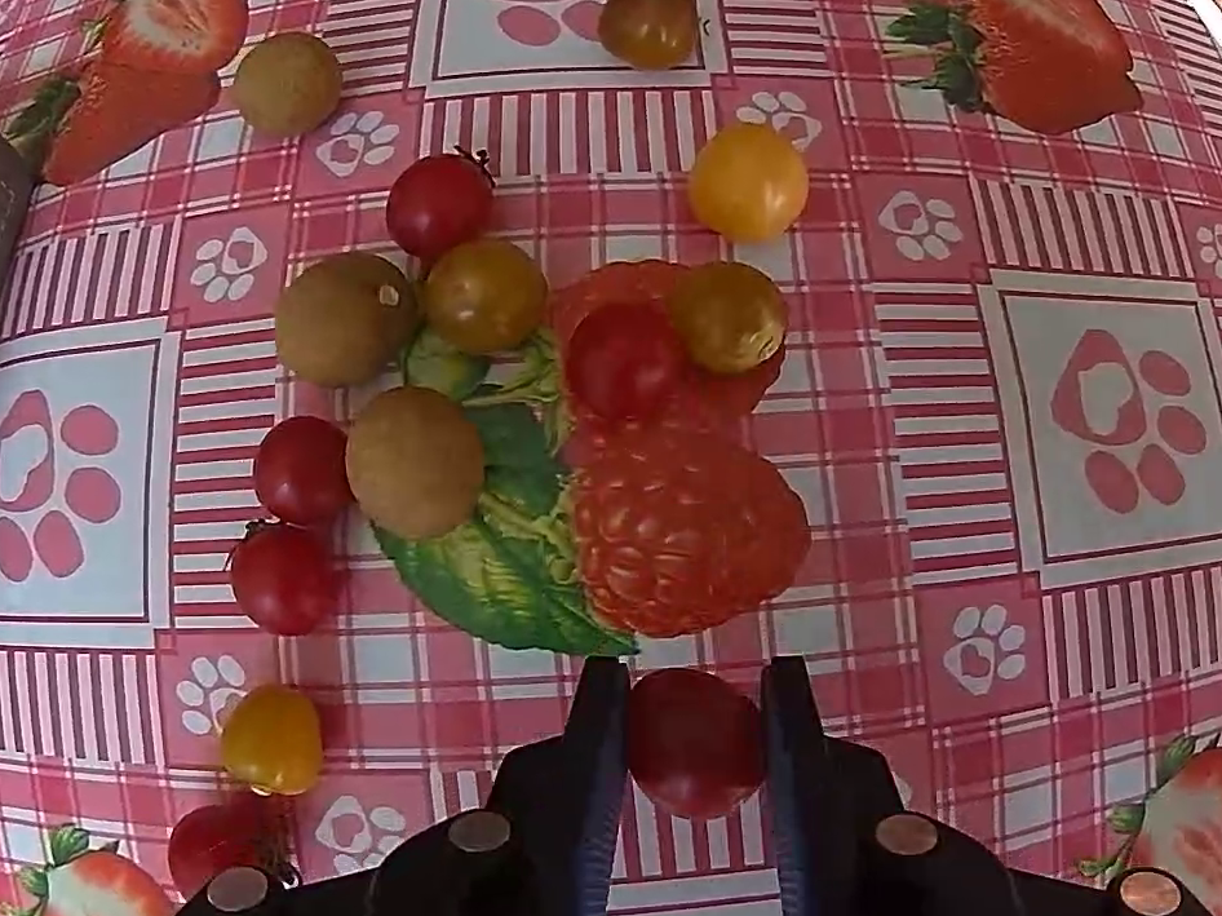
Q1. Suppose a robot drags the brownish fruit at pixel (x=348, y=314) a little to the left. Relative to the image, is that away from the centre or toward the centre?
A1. away from the centre

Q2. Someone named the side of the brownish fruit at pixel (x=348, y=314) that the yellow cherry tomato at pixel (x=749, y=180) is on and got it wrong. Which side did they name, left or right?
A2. left

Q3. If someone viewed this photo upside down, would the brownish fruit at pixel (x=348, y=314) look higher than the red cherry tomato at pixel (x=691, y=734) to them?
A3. no

